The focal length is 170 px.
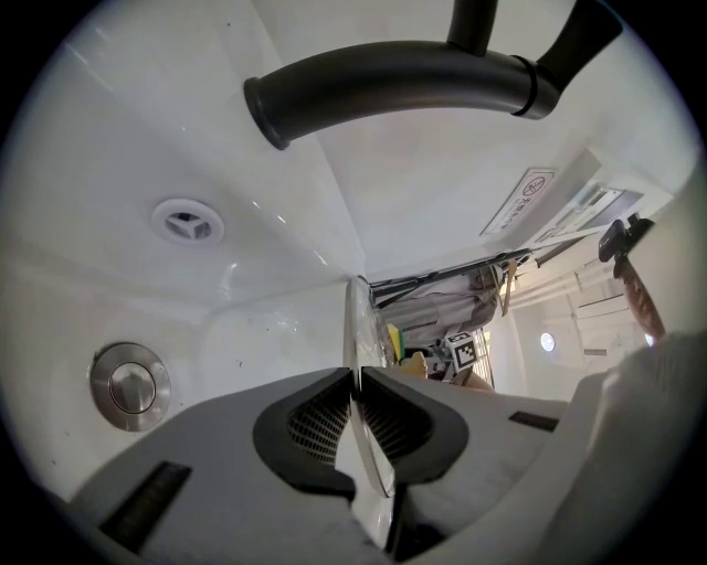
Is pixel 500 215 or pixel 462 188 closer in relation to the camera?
pixel 462 188

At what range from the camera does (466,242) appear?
45.2 centimetres

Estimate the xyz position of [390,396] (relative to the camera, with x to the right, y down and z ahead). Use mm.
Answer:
(18, 58, 75)

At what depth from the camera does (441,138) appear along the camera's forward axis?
15.1cm

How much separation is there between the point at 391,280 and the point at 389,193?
377mm

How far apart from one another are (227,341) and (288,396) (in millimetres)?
109

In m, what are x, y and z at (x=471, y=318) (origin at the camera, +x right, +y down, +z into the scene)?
(0.590, 0.175, 0.739)

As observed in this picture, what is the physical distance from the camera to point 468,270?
1.873 feet

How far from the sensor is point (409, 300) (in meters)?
0.784

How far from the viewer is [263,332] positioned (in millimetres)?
171

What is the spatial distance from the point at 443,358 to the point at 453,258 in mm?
349

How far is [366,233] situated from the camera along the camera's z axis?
315 mm

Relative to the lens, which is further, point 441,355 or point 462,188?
point 441,355

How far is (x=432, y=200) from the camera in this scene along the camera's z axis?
26.0 centimetres

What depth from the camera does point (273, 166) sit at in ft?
0.236

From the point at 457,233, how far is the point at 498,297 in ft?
1.811

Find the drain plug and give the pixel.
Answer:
(130, 383)

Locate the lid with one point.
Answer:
(358, 320)

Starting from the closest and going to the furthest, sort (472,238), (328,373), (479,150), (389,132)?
(328,373) → (389,132) → (479,150) → (472,238)
